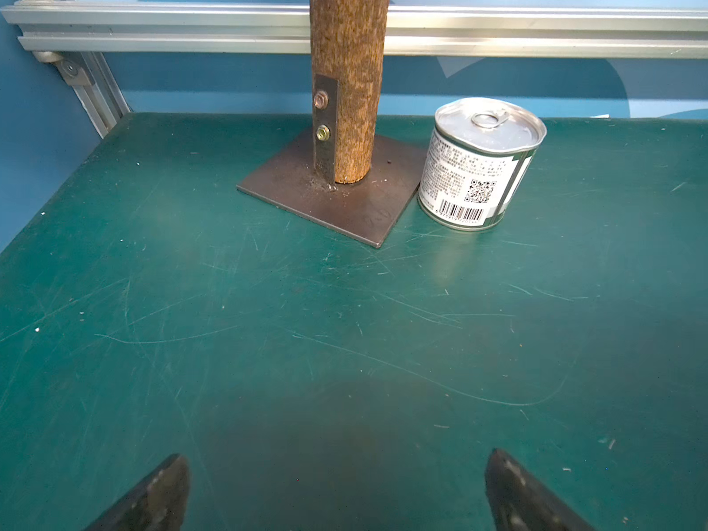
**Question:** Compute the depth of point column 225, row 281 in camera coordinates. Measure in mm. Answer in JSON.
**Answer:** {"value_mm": 202}

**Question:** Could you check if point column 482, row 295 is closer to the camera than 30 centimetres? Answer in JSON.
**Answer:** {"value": true}

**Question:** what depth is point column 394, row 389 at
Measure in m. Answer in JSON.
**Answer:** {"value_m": 0.161}

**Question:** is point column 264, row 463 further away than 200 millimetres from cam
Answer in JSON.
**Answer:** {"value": false}

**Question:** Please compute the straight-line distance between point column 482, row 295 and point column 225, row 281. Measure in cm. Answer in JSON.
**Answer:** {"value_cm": 17.5}

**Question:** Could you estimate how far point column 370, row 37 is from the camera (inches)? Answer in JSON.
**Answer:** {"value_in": 7.4}

